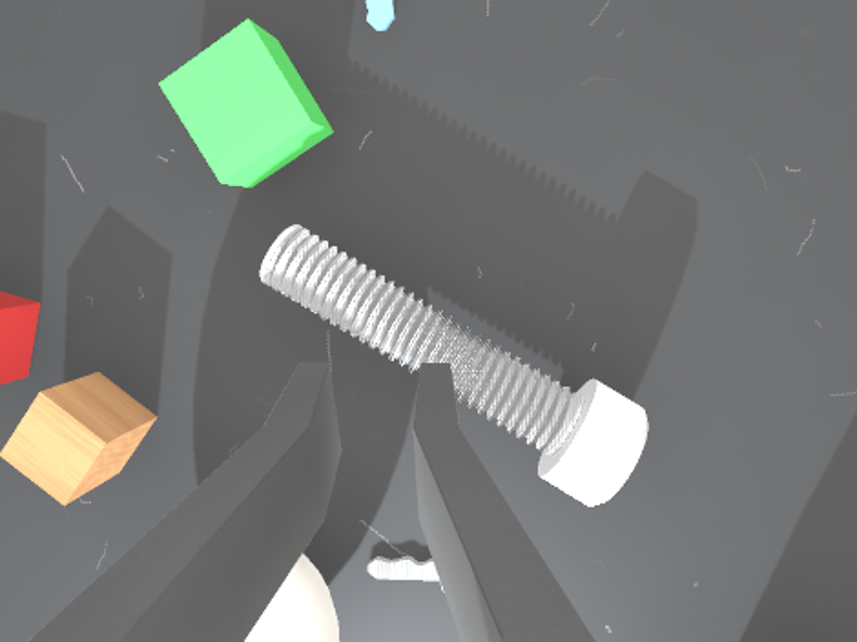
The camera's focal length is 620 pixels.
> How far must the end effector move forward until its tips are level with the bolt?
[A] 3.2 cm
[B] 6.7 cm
A
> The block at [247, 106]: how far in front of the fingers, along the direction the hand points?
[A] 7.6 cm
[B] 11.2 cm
A
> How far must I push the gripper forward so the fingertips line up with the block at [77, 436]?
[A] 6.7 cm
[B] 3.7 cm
B
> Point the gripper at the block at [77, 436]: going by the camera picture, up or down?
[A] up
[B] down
B
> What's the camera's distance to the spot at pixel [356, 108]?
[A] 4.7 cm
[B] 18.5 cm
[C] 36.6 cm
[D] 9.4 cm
B
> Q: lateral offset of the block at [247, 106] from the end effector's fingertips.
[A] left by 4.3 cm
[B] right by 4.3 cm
A
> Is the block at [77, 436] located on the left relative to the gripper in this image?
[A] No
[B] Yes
B
